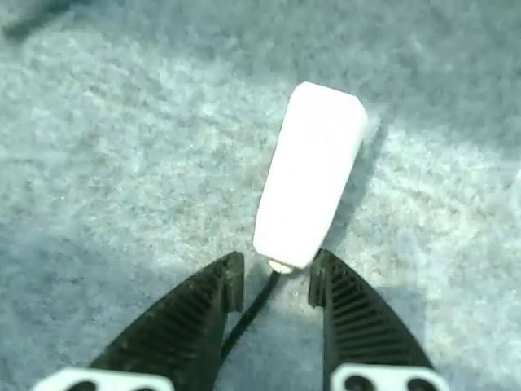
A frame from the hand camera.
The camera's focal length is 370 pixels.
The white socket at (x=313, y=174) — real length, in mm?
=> ~64 millimeters
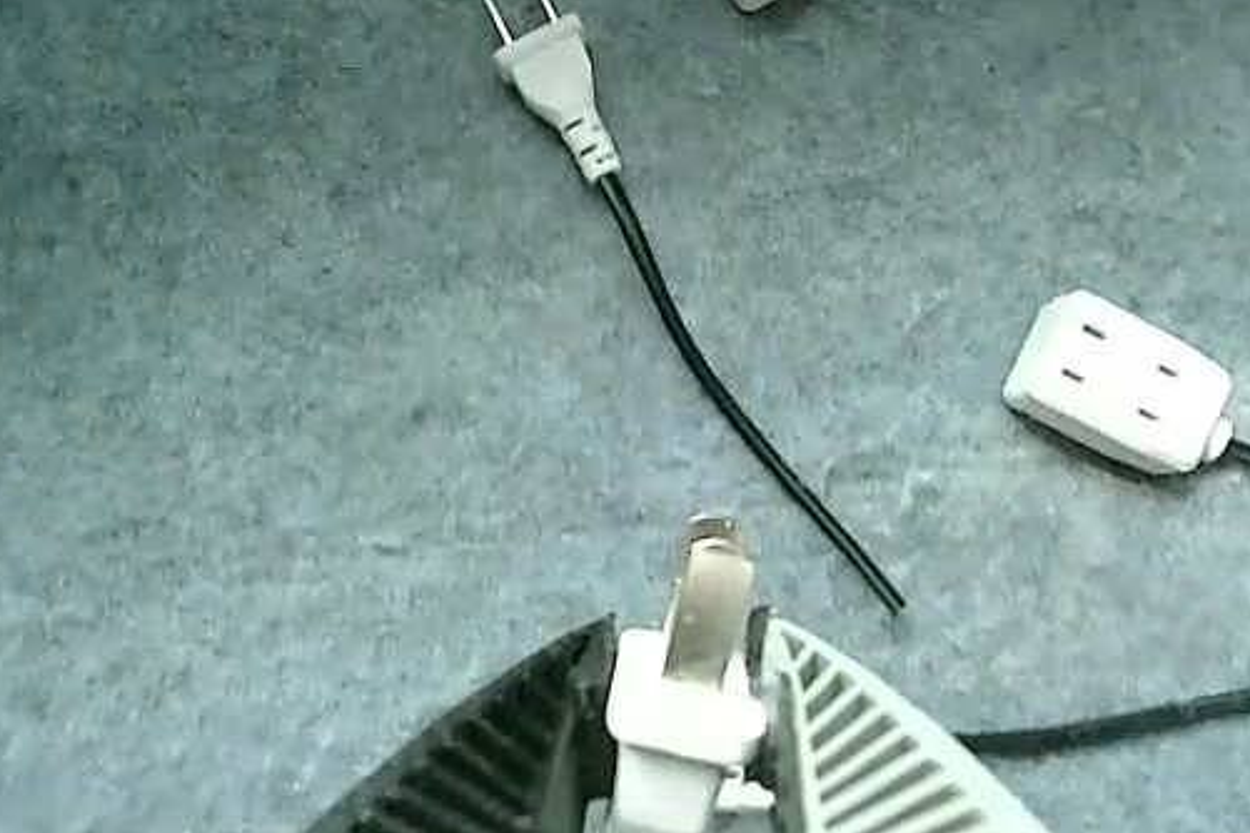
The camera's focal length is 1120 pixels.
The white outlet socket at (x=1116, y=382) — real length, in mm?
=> ~53 millimeters
